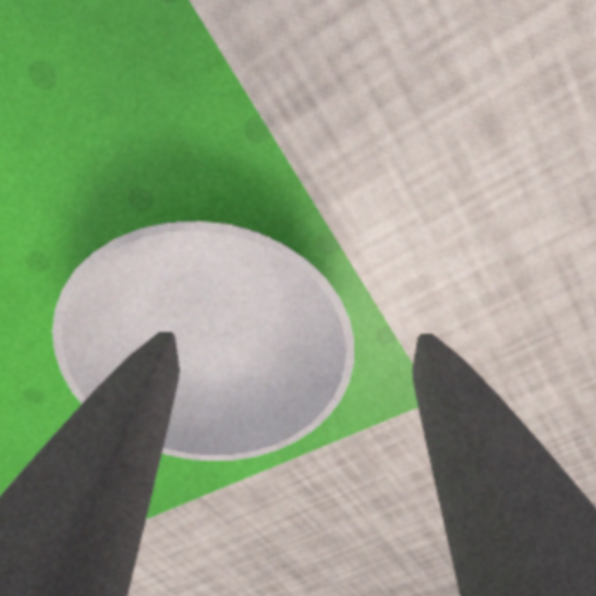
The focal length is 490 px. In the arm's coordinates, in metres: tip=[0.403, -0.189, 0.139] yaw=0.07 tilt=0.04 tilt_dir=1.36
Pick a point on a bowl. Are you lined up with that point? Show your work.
Bowl: pixel (225, 328)
Where the gripper would land: (295, 269)
Error right in the image ≈ -0.029 m
Error up in the image ≈ -0.035 m
Image right, in the arm's axes = (cos(yaw), sin(yaw)) = (cos(0.07), sin(0.07)) = (0.998, 0.070)
Image up, in the arm's axes = (-sin(yaw), cos(yaw)) = (-0.070, 0.998)
Move = error right · image right + error up · image up = -0.029 · (0.998, 0.070) + (-0.035) · (-0.070, 0.998) = (-0.026, -0.037) m
New position = tip + move = (0.403, -0.189) + (-0.026, -0.037) = (0.377, -0.226) m
Distance to move = √((-0.026)² + (-0.037)²) = 0.045 m
Lined up (within 0.02 m)? 0.045 ≥ 0.02, so no
